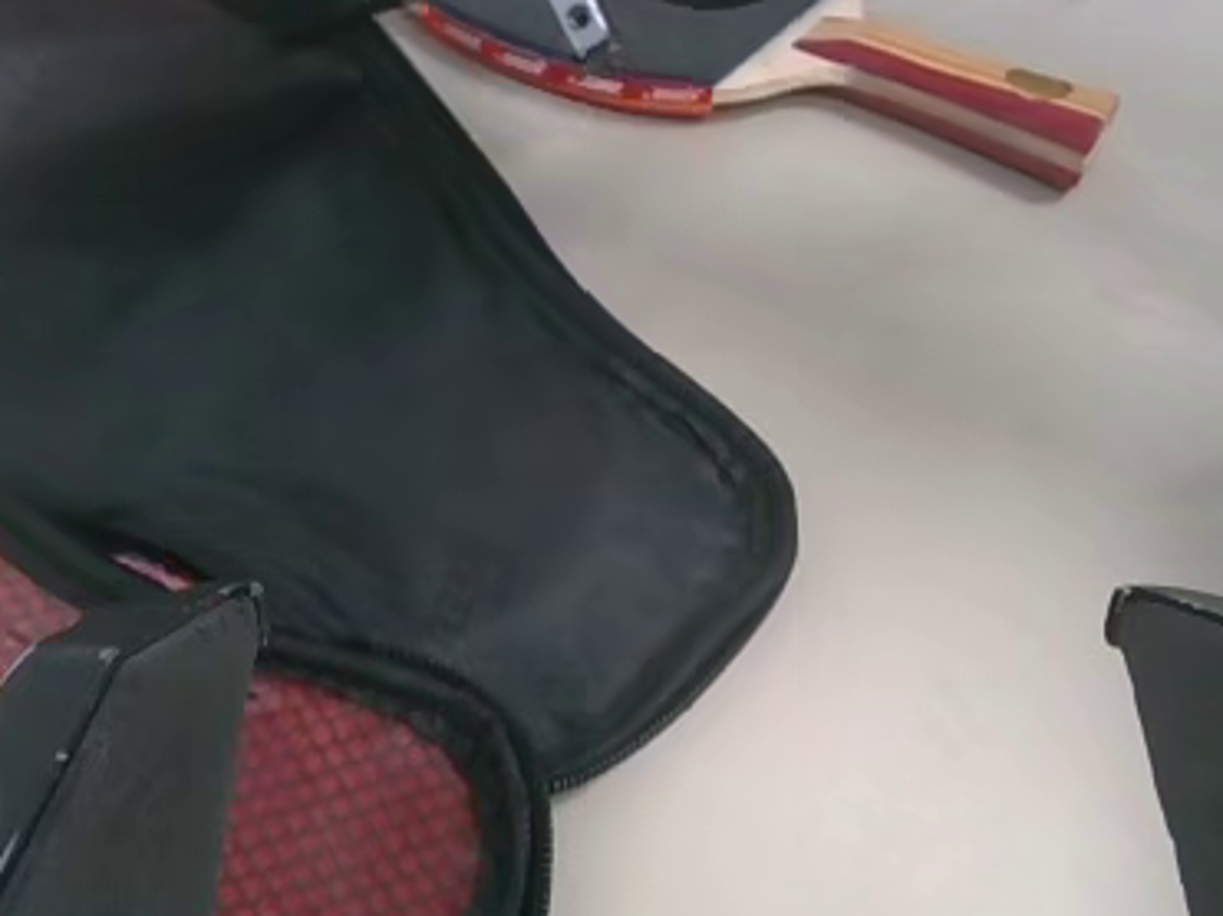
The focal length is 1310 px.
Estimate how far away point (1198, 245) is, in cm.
37.9
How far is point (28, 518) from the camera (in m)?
0.250
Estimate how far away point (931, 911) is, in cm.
22.9
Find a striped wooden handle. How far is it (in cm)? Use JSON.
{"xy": [1036, 123], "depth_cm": 38.6}
